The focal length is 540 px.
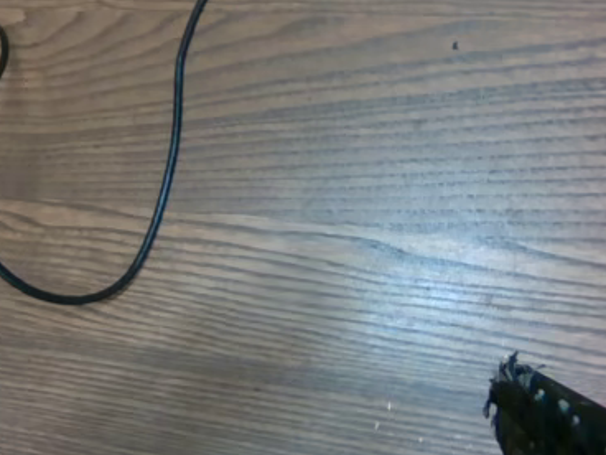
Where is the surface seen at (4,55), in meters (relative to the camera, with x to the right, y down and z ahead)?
(-0.176, -0.102, 0.293)

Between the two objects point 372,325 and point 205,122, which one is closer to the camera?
point 372,325

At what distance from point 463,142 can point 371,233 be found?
0.067 meters

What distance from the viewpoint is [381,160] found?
28.4 centimetres

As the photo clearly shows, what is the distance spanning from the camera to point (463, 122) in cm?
28.6

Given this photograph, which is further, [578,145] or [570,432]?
[578,145]

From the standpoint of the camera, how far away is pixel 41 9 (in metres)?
0.309

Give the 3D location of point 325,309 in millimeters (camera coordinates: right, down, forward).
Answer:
(10, 40, 271)

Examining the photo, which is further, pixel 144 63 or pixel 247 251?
pixel 144 63

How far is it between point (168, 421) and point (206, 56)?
197mm

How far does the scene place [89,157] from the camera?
0.951 feet

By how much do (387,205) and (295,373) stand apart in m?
0.096

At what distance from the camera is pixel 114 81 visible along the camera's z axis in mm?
298

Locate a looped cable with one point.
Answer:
[69, 299]

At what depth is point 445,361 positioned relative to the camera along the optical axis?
10.43 inches

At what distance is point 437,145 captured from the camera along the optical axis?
11.20 inches

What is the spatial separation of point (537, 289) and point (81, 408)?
23.3cm

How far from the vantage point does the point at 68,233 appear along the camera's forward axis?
0.925 feet
